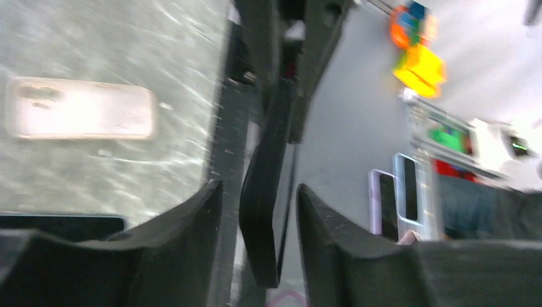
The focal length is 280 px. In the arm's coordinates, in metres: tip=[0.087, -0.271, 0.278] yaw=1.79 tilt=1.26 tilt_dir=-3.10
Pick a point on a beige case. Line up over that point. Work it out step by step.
Beige case: pixel (59, 109)
Where the gripper would land: (171, 223)
Offset right in the picture ≈ -0.153 m
Offset up in the picture ≈ 0.131 m
Picture right, in the arm's axes = (cos(yaw), sin(yaw)) = (cos(1.79), sin(1.79)) = (-0.217, 0.976)
Picture up, in the arm's axes = (-sin(yaw), cos(yaw)) = (-0.976, -0.217)
Move = offset right × picture right + offset up × picture up = -0.153 × (-0.217, 0.976) + 0.131 × (-0.976, -0.217) = (-0.095, -0.178) m
Target = tip + move = (0.087, -0.271) + (-0.095, -0.178) = (-0.008, -0.449) m
Length of the move = √((-0.095)² + (-0.178)²) = 0.202 m
Already lined up (within 0.02 m)? 0.202 ≥ 0.02, so no
